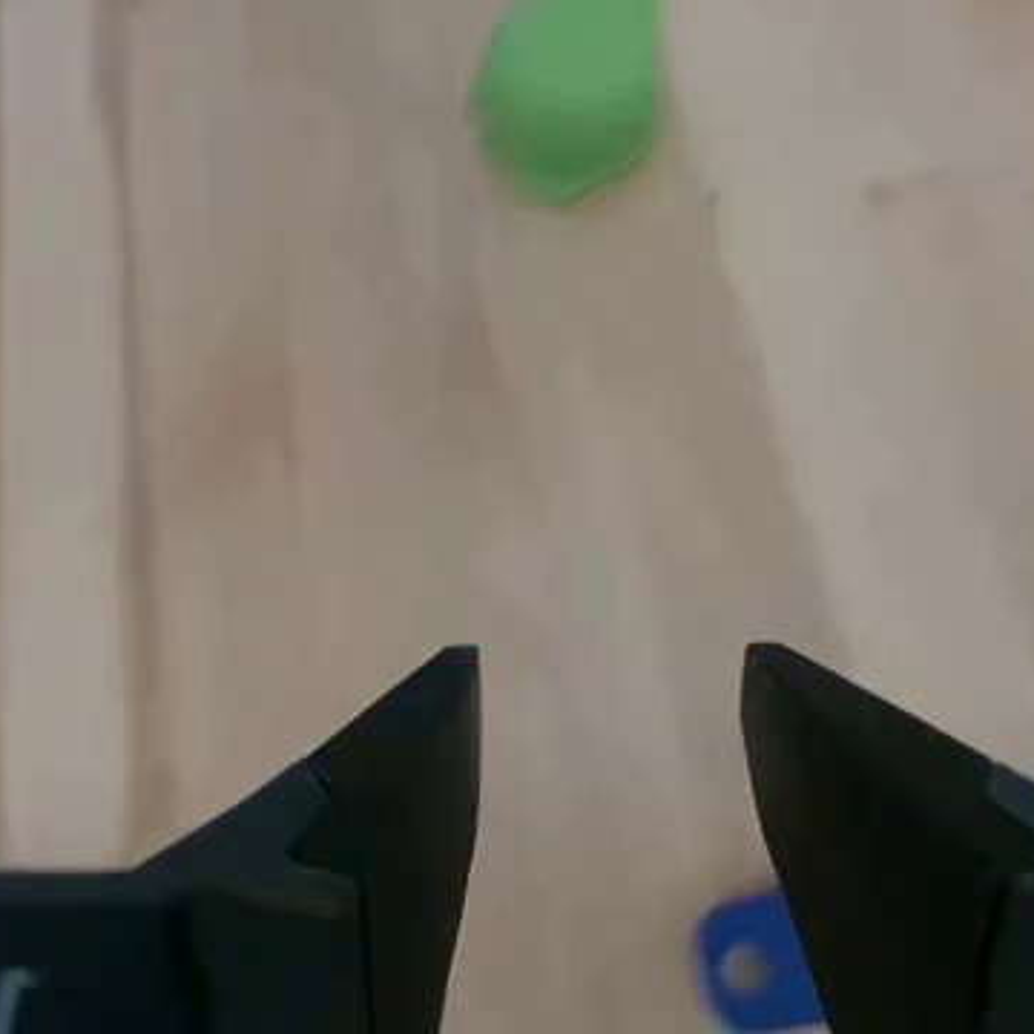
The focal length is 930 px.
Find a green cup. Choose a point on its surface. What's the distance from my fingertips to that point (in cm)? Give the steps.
Where the fingertips would meet: at (607, 683), depth ≈ 10.9 cm
Green cup: at (570, 90), depth ≈ 27.4 cm
Ahead = object depth - fingertip depth = 27.4 - 10.9 = 16.5 cm
Right of the fingertips ≈ 0.5 cm
Down from the fingertips ≈ -14.7 cm
Straight-line distance = sqrt(ahead^2 + right^2 + down^2) = sqrt(16.5^2 + 0.5^2 + (-14.7)^2) = 22.1 cm
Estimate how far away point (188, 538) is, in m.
0.272
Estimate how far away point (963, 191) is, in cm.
28.2
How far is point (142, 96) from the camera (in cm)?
32.6
